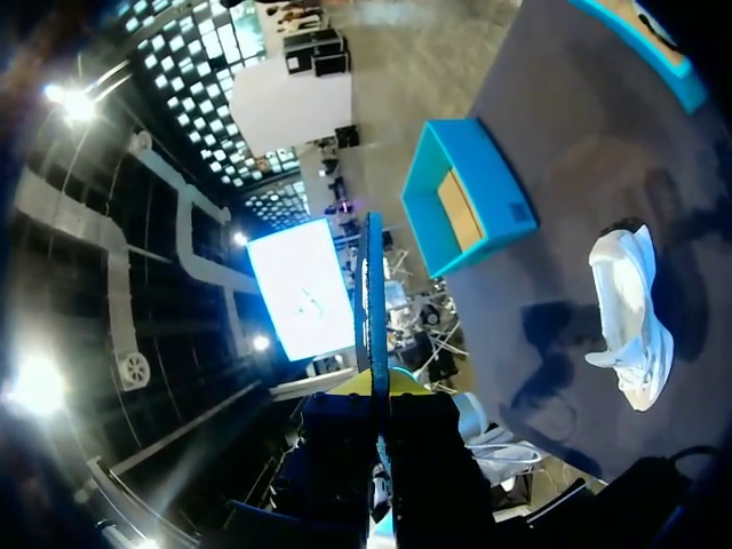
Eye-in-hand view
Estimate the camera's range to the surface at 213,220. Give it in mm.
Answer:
5544 mm.
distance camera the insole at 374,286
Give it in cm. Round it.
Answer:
Roughly 10 cm.
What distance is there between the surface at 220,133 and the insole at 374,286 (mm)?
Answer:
It's about 7031 mm.
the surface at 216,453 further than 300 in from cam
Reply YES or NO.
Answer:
NO
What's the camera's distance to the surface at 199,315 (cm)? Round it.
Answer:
449 cm.
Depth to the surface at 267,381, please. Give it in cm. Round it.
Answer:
602 cm or so.
